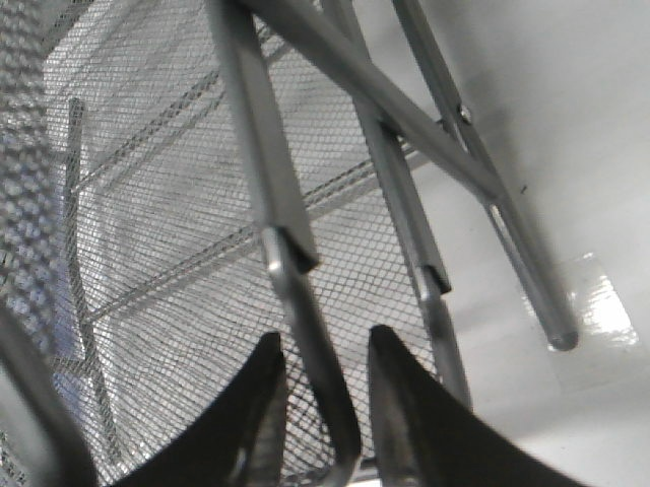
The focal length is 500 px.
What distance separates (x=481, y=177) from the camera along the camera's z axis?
0.582ft

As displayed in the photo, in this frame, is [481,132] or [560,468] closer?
[560,468]

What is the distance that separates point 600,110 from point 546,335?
84 millimetres

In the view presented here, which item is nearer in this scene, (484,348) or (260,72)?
(260,72)

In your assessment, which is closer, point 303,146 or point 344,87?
point 344,87

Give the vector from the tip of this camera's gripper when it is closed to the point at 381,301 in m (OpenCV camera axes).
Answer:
(0.024, 0.000, 0.107)

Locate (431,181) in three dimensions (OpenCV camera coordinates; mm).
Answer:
(48, -22, 220)

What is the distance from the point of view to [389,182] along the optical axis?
14.6 cm

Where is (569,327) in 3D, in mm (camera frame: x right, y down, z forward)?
(87, 34, 177)

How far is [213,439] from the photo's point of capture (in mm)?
72

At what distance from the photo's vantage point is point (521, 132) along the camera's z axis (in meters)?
0.199

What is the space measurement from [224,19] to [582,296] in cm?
15.1

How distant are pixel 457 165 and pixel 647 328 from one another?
8.2 centimetres

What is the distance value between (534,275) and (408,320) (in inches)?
2.26

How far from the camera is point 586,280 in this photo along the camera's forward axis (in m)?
0.179

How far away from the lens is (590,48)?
0.189 meters

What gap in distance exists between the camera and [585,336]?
0.177 m

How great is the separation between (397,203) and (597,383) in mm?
99

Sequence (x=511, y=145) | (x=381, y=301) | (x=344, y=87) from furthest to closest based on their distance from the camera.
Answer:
1. (x=381, y=301)
2. (x=511, y=145)
3. (x=344, y=87)

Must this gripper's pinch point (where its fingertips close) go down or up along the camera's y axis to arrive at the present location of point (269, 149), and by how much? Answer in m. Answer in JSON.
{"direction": "up", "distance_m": 0.047}

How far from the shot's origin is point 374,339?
10.5 centimetres

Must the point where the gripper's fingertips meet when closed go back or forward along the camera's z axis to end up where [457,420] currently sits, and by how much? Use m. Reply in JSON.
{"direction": "back", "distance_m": 0.042}

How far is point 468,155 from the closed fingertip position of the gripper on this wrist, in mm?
93

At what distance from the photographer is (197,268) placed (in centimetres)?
29.7

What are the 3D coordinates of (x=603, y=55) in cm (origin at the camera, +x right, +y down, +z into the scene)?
(10.4, -6.5, 18.6)

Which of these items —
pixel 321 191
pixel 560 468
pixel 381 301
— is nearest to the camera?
pixel 560 468
